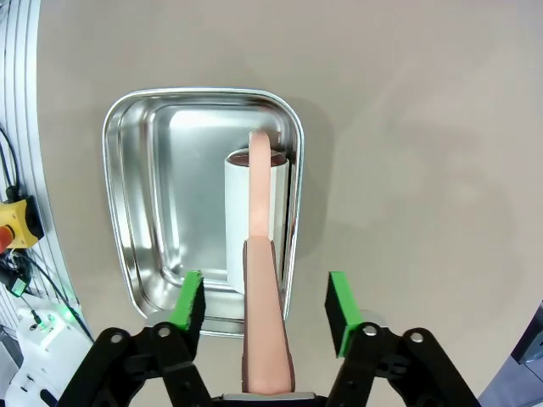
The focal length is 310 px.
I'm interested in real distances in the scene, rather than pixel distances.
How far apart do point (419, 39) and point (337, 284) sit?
0.194 metres

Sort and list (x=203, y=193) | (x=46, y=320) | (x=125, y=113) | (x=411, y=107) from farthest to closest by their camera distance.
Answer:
(x=46, y=320) > (x=203, y=193) > (x=411, y=107) > (x=125, y=113)

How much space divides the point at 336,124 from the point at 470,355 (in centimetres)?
35.7

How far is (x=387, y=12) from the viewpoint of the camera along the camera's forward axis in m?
0.185

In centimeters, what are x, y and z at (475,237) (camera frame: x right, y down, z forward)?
(19.8, 2.8, 25.3)

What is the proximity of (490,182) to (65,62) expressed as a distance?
39.9cm

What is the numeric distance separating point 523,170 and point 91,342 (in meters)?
0.775

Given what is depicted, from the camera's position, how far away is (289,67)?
207 mm

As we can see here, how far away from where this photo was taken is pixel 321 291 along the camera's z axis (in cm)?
28.1

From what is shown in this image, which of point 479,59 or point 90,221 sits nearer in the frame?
point 479,59

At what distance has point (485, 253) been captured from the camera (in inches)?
10.20

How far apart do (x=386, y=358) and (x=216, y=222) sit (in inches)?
7.54

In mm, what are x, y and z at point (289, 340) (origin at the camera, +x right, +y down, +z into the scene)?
(19, 141, 310)

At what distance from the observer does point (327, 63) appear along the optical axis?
0.671 feet

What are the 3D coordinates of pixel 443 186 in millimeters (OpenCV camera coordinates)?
(147, -20, 236)

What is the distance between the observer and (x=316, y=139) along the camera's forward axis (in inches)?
8.96

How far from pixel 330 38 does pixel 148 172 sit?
175 mm

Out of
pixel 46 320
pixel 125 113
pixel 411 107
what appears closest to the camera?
pixel 125 113

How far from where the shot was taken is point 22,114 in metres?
0.365

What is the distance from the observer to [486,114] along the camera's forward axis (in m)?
0.208

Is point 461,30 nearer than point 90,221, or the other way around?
point 461,30

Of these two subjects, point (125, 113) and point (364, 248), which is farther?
point (364, 248)

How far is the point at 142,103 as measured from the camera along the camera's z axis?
0.621 feet
